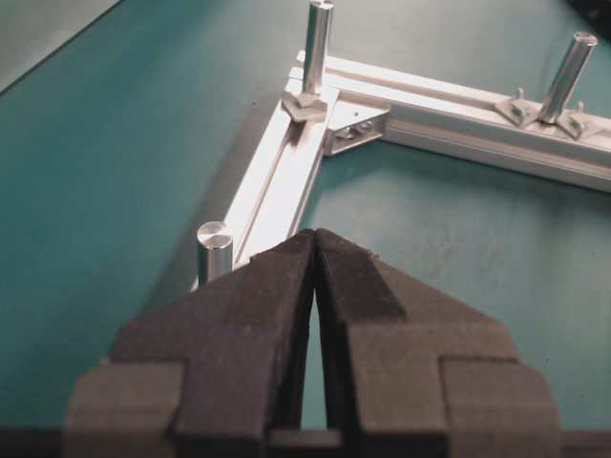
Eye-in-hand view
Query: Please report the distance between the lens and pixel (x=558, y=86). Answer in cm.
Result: 34.0 centimetres
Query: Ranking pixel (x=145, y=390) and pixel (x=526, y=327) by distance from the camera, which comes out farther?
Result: Pixel (x=526, y=327)
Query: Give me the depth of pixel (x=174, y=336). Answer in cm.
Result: 7.9 centimetres
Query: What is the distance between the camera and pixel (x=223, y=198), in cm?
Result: 32.4 centimetres
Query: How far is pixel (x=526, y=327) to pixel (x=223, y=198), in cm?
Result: 16.3 centimetres
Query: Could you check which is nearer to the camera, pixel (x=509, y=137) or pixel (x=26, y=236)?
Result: Pixel (x=26, y=236)
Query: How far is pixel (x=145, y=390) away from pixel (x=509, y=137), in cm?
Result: 33.1 centimetres
